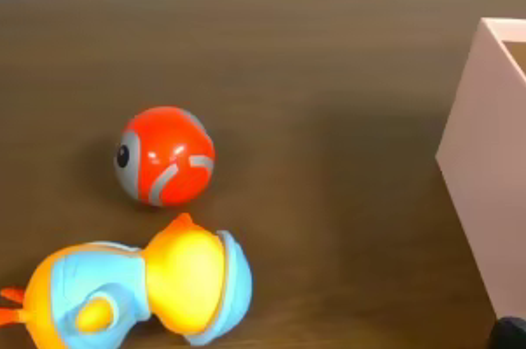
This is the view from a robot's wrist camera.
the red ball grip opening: 54 mm.
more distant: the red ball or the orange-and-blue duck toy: The red ball.
